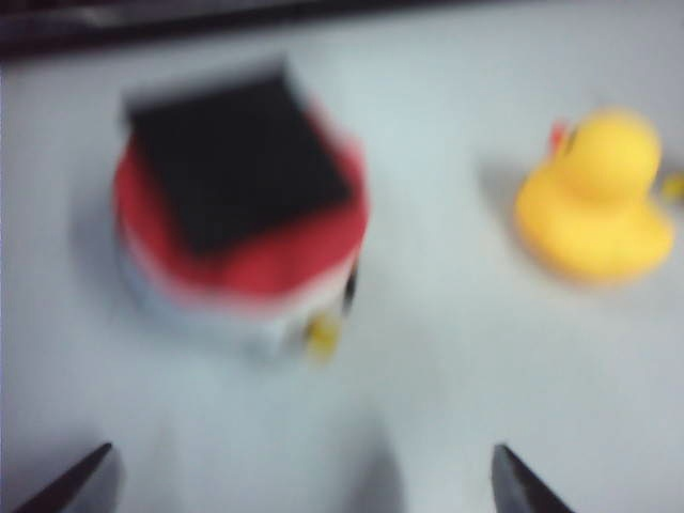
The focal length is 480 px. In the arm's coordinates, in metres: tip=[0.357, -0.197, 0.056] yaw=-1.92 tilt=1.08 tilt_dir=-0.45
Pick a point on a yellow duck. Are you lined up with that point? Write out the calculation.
Yellow duck: at (588, 218)
Spot straight below the gripper: (290, 473)
Error right in the image ~ 0.083 m
Error up in the image ~ 0.073 m
Image right, in the arm's axes = (cos(yaw), sin(yaw)) = (cos(-1.92), sin(-1.92)) = (-0.342, -0.940)
Image up, in the arm's axes = (-sin(yaw), cos(yaw)) = (0.940, -0.342)
Move = error right * image right + error up * image up = 0.083 * (-0.342, -0.940) + 0.073 * (0.940, -0.342) = (0.040, -0.103) m
Goal = tip + move = (0.357, -0.197) + (0.040, -0.103) = (0.397, -0.300) m
Length of the move = sqrt(0.040**2 + (-0.103)**2) = 0.110 m
Lined up (within 0.02 m)? 0.110 >= 0.02, so no
